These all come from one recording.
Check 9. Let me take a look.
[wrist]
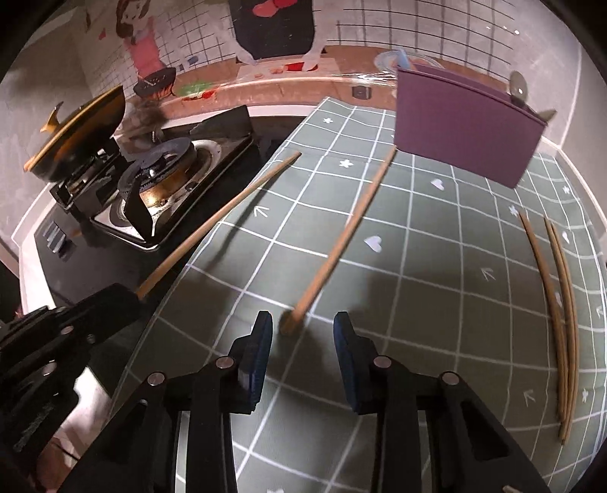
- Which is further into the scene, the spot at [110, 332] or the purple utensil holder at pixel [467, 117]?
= purple utensil holder at pixel [467, 117]
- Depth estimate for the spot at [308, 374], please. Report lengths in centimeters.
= 12.2
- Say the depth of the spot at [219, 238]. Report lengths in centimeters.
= 18.1
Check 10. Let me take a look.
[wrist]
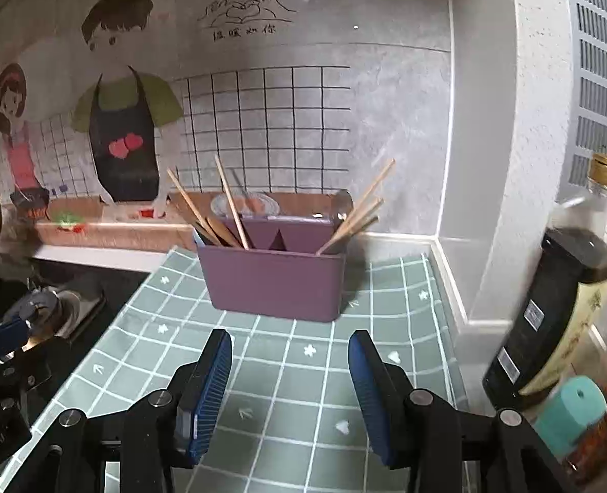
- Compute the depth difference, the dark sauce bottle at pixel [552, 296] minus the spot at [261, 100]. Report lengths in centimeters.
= -22.4
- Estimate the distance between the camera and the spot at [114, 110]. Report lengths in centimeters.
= 44.8
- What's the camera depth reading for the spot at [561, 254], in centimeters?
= 18.2
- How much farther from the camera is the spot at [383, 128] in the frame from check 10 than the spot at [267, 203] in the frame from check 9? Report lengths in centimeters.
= 21.3
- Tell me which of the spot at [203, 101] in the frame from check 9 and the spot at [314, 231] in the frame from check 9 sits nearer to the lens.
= spot at [314, 231] in the frame from check 9
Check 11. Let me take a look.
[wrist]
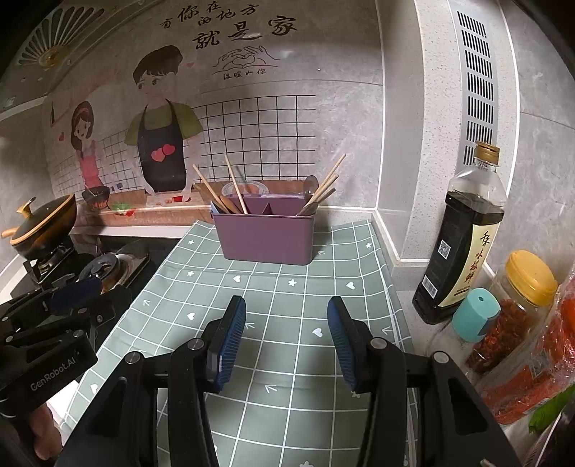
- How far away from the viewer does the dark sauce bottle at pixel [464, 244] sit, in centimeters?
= 19.8
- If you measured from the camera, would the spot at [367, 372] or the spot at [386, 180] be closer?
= spot at [367, 372]
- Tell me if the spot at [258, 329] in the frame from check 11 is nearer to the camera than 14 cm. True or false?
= false
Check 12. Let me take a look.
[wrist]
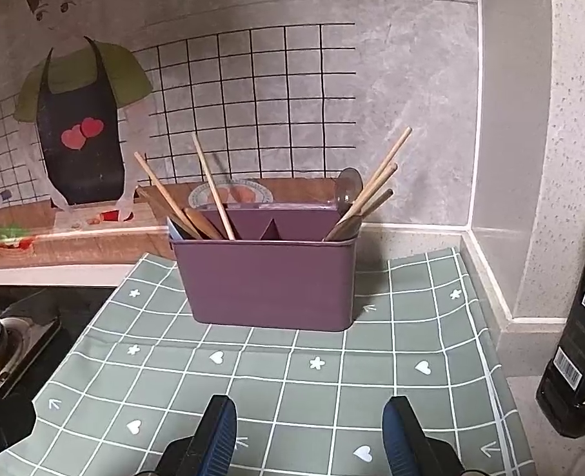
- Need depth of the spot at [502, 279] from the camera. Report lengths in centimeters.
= 34.5
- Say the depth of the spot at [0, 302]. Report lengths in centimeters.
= 50.8
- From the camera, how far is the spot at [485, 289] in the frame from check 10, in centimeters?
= 28.8
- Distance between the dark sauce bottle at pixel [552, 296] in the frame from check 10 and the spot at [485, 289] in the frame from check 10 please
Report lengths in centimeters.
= 9.5
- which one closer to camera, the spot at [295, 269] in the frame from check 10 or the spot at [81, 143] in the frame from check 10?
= spot at [295, 269] in the frame from check 10
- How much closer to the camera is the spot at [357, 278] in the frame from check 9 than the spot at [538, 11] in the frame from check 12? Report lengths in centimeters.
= 7.0
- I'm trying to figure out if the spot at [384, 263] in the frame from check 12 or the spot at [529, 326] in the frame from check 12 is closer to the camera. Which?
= spot at [529, 326] in the frame from check 12
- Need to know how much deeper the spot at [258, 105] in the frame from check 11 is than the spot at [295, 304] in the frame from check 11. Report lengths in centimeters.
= 6.2
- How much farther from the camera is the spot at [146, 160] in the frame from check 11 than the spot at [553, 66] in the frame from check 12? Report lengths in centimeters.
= 27.0
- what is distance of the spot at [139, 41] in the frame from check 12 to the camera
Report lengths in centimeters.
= 44.6
